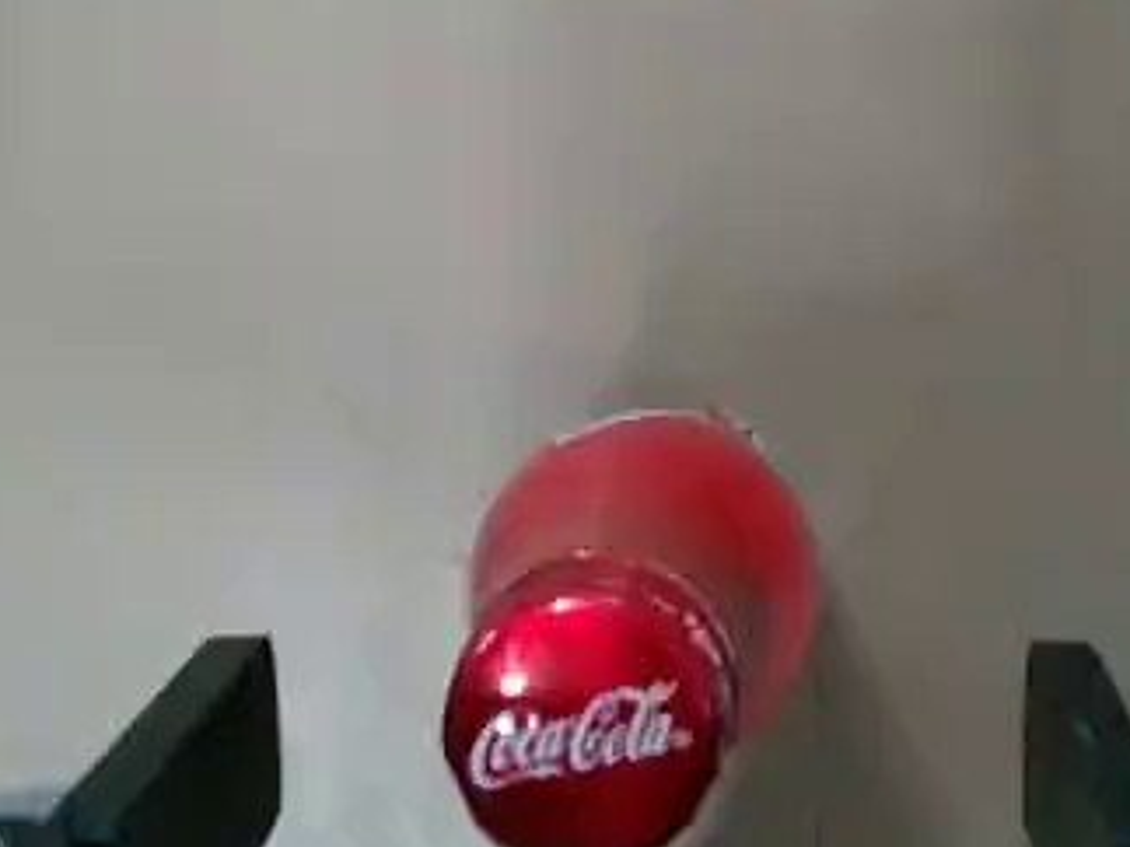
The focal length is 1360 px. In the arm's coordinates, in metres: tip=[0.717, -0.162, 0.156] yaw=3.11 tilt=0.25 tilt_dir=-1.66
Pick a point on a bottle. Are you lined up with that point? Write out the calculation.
Bottle: pixel (641, 568)
Spot straight below the gripper: (658, 669)
Offset right in the picture ≈ -0.001 m
Offset up in the picture ≈ 0.013 m
Picture right, in the arm's axes = (cos(yaw), sin(yaw)) = (cos(3.11), sin(3.11)) = (-1.000, 0.032)
Picture up, in the arm's axes = (-sin(yaw), cos(yaw)) = (-0.032, -1.000)
Move = offset right · picture right + offset up · picture up = -0.001 · (-1.000, 0.032) + 0.013 · (-0.032, -1.000) = (0.001, -0.013) m
Target = tip + move = (0.717, -0.162) + (0.001, -0.013) = (0.718, -0.175) m
Distance to move = √(0.001² + (-0.013)²) = 0.013 m
Lined up (within 0.02 m)? 0.013 < 0.02, so yes
